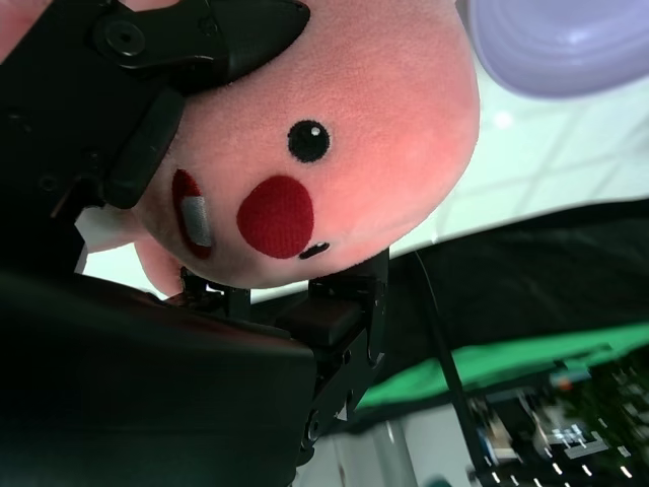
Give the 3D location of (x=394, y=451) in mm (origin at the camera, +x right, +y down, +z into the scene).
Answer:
(288, 878, 1697)

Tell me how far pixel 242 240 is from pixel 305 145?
24 millimetres

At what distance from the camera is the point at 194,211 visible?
0.08 meters

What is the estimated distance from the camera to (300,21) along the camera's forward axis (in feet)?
0.26

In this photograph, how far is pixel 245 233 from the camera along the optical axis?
85mm

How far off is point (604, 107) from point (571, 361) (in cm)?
104.8

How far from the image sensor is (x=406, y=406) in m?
1.02

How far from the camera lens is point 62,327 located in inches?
2.03

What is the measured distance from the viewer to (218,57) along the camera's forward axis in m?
0.07

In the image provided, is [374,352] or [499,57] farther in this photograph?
[499,57]

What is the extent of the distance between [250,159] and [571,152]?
13.43 inches

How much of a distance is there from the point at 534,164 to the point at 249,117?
324 millimetres

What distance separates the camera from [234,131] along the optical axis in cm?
7.8

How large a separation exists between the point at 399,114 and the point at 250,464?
77 mm

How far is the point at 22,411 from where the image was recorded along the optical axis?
4.9 centimetres

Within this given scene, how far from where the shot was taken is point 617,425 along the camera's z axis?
3.77m

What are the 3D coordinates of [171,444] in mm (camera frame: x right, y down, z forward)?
(-25, 31, 63)

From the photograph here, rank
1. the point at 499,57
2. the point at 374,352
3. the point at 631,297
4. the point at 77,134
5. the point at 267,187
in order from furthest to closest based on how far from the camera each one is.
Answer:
the point at 631,297, the point at 499,57, the point at 374,352, the point at 267,187, the point at 77,134

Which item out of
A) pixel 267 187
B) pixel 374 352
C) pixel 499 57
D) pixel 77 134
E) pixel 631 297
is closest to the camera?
pixel 77 134

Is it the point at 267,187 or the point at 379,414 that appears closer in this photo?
the point at 267,187

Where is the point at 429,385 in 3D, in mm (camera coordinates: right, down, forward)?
(210, 285, 820)

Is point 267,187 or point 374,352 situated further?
point 374,352

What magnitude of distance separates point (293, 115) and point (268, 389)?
2.10 inches
